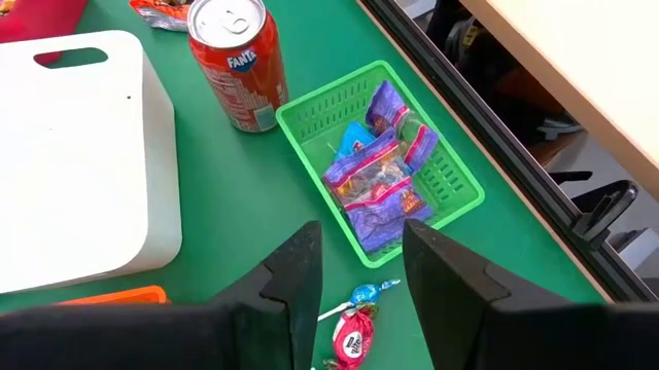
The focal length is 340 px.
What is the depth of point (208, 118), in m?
0.342
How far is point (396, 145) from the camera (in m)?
0.291
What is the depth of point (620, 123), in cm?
32.8
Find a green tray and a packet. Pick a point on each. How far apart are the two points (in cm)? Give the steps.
Green tray: at (314, 117), depth ≈ 30.9 cm
Packet: at (389, 113), depth ≈ 28.9 cm
Gap in the image plane ≈ 6.5 cm
Depth gap = 30.9 - 28.9 = 2.0 cm
Total distance = sqrt(gap in the image plane^2 + depth gap^2) = sqrt(6.5^2 + 2.0^2) = 6.8 cm
